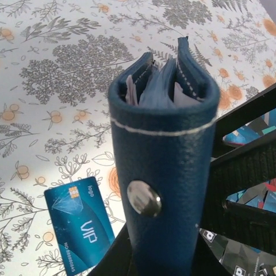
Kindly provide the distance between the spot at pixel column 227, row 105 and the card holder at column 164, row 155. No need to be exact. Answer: Roughly 38 centimeters.
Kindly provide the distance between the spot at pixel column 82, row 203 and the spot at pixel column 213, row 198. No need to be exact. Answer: Roughly 21 centimeters.
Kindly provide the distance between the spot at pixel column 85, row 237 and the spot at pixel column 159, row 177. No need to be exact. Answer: Roughly 23 centimeters.
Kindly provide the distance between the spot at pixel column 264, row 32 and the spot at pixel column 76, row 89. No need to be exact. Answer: Roughly 44 centimeters.
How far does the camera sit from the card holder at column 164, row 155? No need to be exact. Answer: I'd say 4 centimeters.
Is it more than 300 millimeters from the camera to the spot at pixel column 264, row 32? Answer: Yes
